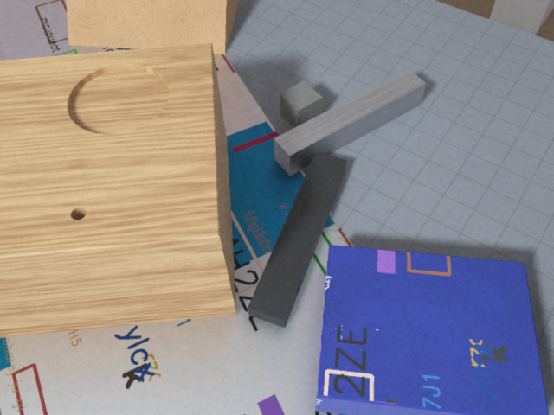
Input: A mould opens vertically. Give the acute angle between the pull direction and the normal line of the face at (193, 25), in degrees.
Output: 52 deg.
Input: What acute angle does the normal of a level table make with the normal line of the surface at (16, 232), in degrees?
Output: 0 deg.
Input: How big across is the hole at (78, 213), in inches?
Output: 0.2 inches.
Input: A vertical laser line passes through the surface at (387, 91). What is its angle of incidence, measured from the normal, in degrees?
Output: 0 deg.
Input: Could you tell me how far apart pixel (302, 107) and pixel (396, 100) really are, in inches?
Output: 2.1 inches.
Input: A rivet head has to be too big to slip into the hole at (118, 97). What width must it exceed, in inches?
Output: 1.8 inches.
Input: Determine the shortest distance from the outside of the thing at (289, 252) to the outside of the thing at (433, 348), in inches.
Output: 0.3 inches.
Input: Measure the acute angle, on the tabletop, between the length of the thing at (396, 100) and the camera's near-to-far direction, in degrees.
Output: 59 deg.
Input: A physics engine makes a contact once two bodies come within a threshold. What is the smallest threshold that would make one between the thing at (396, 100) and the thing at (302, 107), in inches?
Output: 0.4 inches.
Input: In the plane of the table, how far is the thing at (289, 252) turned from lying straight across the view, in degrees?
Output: 69 deg.
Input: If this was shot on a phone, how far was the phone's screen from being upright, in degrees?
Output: 55 deg.
